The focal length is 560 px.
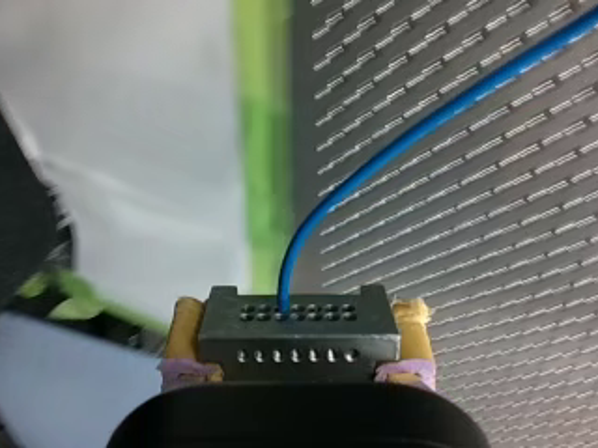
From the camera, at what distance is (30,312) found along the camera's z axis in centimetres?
73.3

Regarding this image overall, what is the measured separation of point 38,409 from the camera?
85.8 centimetres

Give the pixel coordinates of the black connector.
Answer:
(298, 338)

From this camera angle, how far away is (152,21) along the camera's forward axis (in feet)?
1.322

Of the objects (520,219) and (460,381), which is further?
(460,381)

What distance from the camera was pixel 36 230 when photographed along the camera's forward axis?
0.640m

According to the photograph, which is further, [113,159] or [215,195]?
[113,159]

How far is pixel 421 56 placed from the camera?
0.325 meters

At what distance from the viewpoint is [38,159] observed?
0.613 m

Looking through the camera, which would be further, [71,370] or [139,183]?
[71,370]

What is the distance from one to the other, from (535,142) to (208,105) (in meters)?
0.230

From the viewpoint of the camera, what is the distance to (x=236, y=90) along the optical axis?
15.85 inches

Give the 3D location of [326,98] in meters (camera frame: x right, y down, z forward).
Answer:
(0.018, -0.082, 0.370)

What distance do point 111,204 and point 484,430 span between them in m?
0.425

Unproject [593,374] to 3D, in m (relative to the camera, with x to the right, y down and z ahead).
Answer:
(0.212, 0.109, 0.408)

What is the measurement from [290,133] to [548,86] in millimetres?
169

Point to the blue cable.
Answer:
(417, 131)

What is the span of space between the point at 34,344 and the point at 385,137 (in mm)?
599

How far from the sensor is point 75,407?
80.5cm
